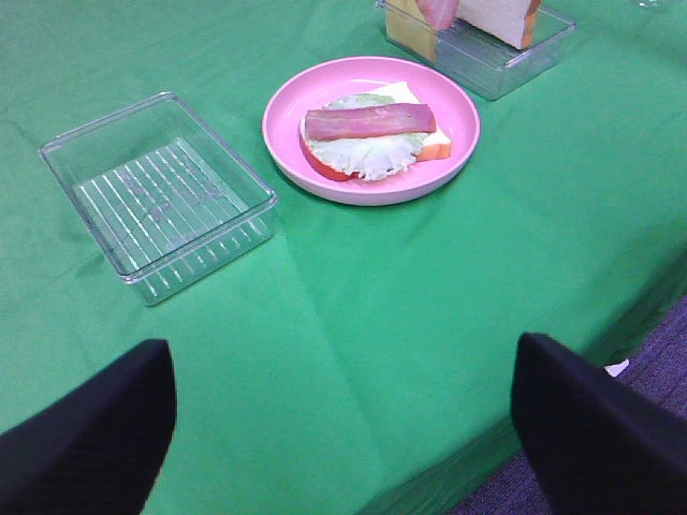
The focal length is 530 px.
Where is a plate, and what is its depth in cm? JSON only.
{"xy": [327, 81], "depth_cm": 57.9}
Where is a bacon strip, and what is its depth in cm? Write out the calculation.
Pixel: (392, 118)
Opposite edges: (305, 126), (433, 116)
Apparent size = √((433 − 305)² + (126 − 116)²) = 128 px
Physical size ≈ 12.5 cm
Distance from the camera = focal length × physical size ÷ apparent size = 530 × 12.5 ÷ 128 = 51.8 cm
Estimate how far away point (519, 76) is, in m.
0.583
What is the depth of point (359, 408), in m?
0.365
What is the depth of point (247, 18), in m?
0.711
